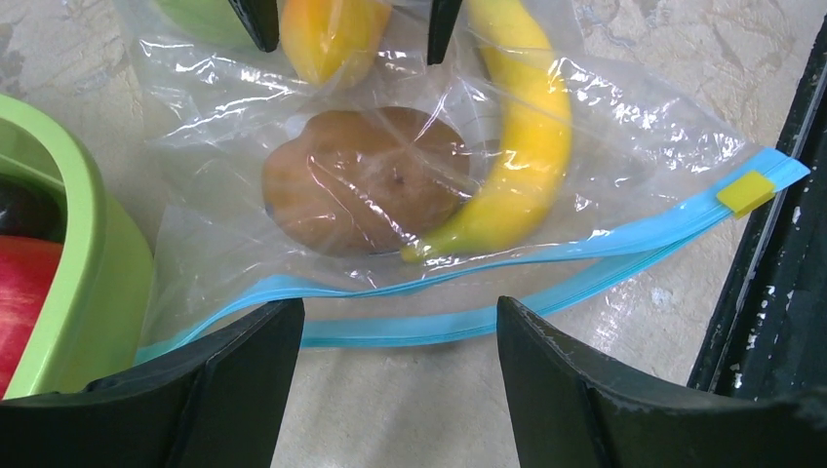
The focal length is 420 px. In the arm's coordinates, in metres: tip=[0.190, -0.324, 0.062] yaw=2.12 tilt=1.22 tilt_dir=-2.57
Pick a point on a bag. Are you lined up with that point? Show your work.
Bag: pixel (400, 189)
Spot straight below the gripper: (408, 326)
Offset right in the image ≈ -0.001 m
Offset up in the image ≈ 0.051 m
Image right, in the arm's axes = (cos(yaw), sin(yaw)) = (cos(2.12), sin(2.12)) = (-0.522, 0.853)
Image up, in the arm's axes = (-sin(yaw), cos(yaw)) = (-0.853, -0.522)
Move = offset right * image right + offset up * image up = -0.001 * (-0.522, 0.853) + 0.051 * (-0.853, -0.522) = (-0.043, -0.027) m
Goal = tip + move = (0.190, -0.324) + (-0.043, -0.027) = (0.147, -0.351) m
Length of the move = sqrt((-0.043)^2 + (-0.027)^2) = 0.051 m
Lined up (within 0.02 m)? 0.051 >= 0.02, so no
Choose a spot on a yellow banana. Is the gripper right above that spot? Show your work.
Yellow banana: pixel (503, 212)
Spot straight below the gripper: (408, 326)
Offset right in the image ≈ 0.044 m
Offset up in the image ≈ 0.048 m
Image right, in the arm's axes = (cos(yaw), sin(yaw)) = (cos(2.12), sin(2.12)) = (-0.522, 0.853)
Image up, in the arm's axes = (-sin(yaw), cos(yaw)) = (-0.853, -0.522)
Move = offset right * image right + offset up * image up = 0.044 * (-0.522, 0.853) + 0.048 * (-0.853, -0.522) = (-0.064, 0.012) m
Goal = tip + move = (0.190, -0.324) + (-0.064, 0.012) = (0.126, -0.312) m
Length of the move = sqrt((-0.064)^2 + 0.012^2) = 0.065 m
Lined up (within 0.02 m)? 0.065 >= 0.02, so no
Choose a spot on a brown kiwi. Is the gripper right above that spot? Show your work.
Brown kiwi: pixel (360, 189)
Spot straight below the gripper: (408, 326)
Offset right in the image ≈ -0.019 m
Offset up in the image ≈ 0.050 m
Image right, in the arm's axes = (cos(yaw), sin(yaw)) = (cos(2.12), sin(2.12)) = (-0.522, 0.853)
Image up, in the arm's axes = (-sin(yaw), cos(yaw)) = (-0.853, -0.522)
Move = offset right * image right + offset up * image up = -0.019 * (-0.522, 0.853) + 0.050 * (-0.853, -0.522) = (-0.033, -0.042) m
Goal = tip + move = (0.190, -0.324) + (-0.033, -0.042) = (0.157, -0.366) m
Length of the move = sqrt((-0.033)^2 + (-0.042)^2) = 0.053 m
Lined up (within 0.02 m)? 0.053 >= 0.02, so no
